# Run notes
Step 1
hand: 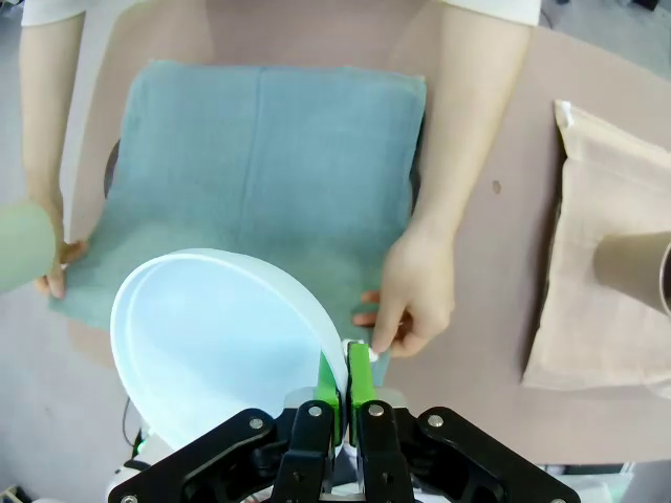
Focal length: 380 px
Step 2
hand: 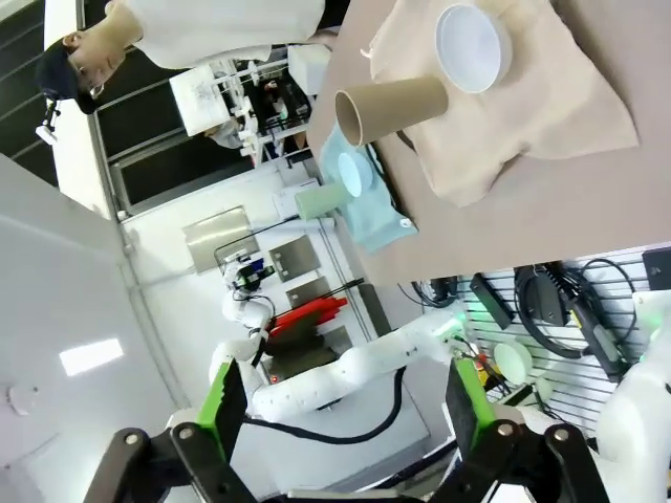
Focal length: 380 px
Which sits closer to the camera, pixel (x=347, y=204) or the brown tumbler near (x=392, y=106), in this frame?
the brown tumbler near (x=392, y=106)
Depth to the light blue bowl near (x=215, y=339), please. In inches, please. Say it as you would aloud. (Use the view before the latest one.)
six inches
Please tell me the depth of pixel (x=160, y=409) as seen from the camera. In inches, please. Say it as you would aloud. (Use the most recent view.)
one hundred thirty-six inches
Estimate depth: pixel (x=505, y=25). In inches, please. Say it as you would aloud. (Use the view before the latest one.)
ten inches
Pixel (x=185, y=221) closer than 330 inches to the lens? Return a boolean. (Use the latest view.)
true
